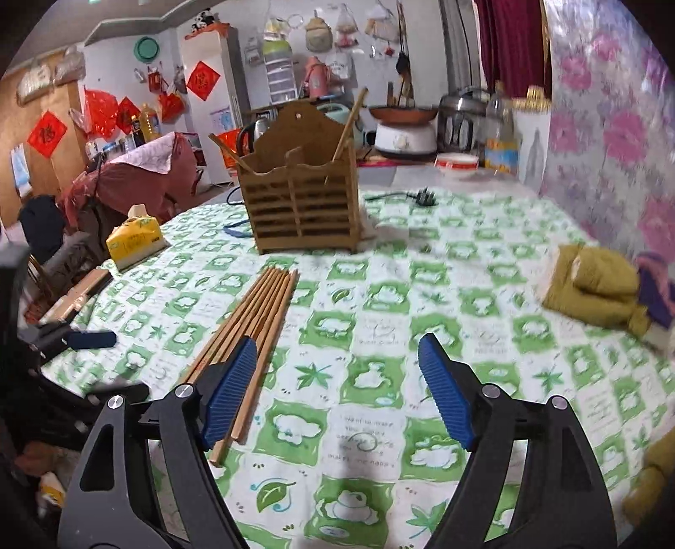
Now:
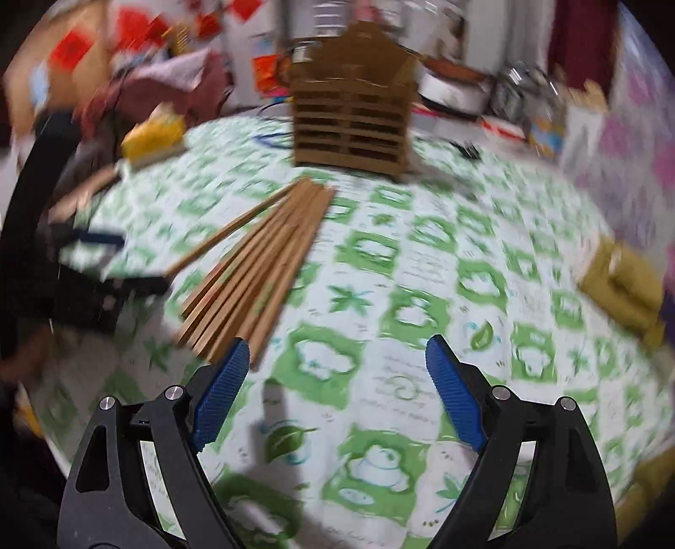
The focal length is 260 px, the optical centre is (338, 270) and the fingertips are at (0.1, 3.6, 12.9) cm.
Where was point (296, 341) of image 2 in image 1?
[273, 417]
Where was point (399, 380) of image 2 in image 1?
[360, 436]
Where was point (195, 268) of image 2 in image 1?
[185, 364]
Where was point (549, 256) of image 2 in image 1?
[509, 283]
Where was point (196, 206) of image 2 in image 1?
[180, 305]
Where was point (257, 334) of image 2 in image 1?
[241, 414]
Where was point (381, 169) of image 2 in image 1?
[337, 243]
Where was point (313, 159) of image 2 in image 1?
[275, 246]
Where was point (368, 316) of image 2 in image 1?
[329, 388]
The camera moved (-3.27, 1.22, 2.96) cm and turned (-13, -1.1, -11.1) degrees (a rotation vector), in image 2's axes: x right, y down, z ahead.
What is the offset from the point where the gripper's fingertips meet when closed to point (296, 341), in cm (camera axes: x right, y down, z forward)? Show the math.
Match in image 1: (273, 417)
Lens distortion: too large to triangulate
Estimated depth ≈ 14.3 cm
Right of the camera ≈ -2.4 cm
Down from the camera ≈ 4.1 cm
From the fingertips = (right, down, depth) - fingertips = (-2.4, 4.1, 14.3) - (0.1, 3.6, 12.9) = (-2.5, 0.5, 1.4) cm
Between the fingers? maybe
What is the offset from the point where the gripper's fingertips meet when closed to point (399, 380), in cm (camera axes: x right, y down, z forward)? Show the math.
Match in image 1: (360, 436)
Lens distortion: too large to triangulate
Estimated depth ≈ 12.6 cm
Right of the camera ≈ 3.2 cm
Down from the camera ≈ 5.8 cm
From the fingertips = (right, down, depth) - fingertips = (3.2, 5.8, 12.6) - (0.1, 3.6, 12.9) = (3.1, 2.2, -0.3) cm
Between the fingers? no
